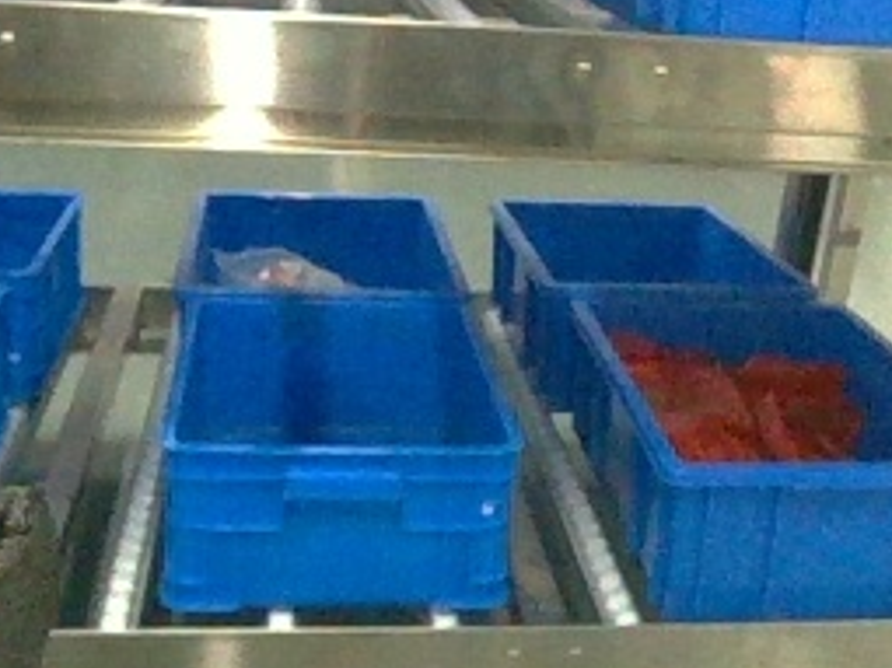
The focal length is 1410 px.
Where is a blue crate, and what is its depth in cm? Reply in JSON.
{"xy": [323, 519], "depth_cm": 128.1}
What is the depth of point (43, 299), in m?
1.796
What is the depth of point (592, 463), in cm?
160.0
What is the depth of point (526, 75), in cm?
106.6
